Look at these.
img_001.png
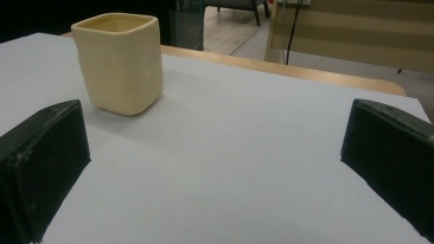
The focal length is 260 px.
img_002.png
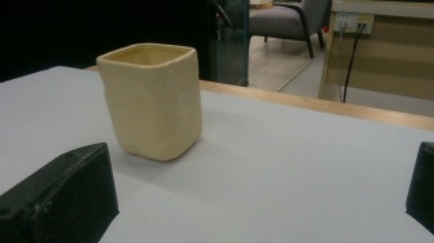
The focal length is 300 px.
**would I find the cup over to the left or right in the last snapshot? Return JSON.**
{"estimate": "left"}

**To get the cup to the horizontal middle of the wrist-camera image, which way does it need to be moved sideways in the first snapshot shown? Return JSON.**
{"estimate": "right"}

